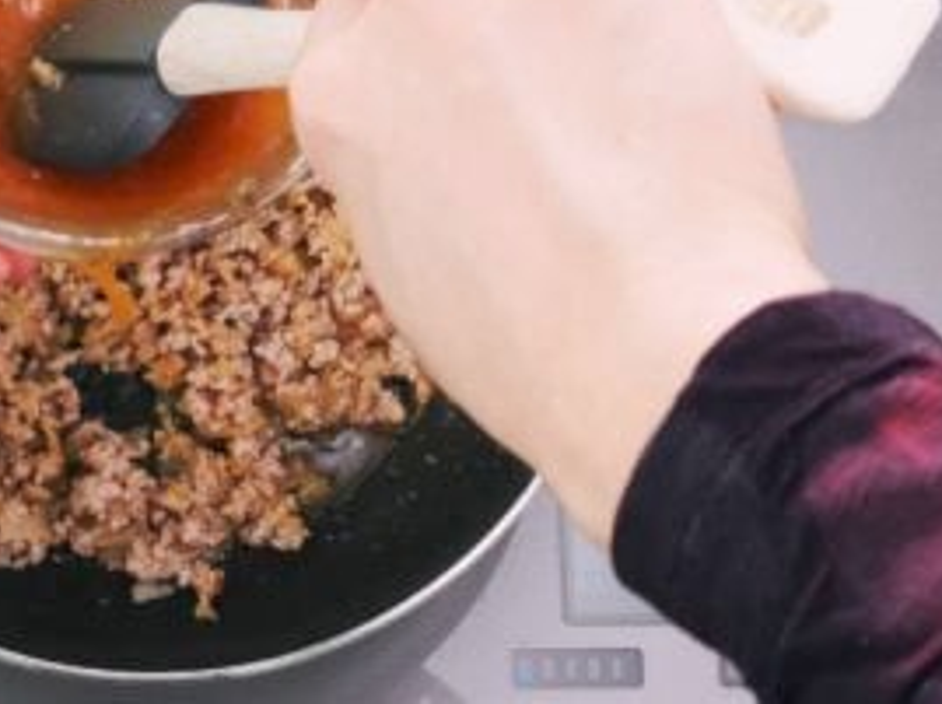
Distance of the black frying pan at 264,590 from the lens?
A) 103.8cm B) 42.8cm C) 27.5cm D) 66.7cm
A)
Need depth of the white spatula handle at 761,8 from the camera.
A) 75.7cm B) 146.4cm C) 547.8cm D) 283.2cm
A)
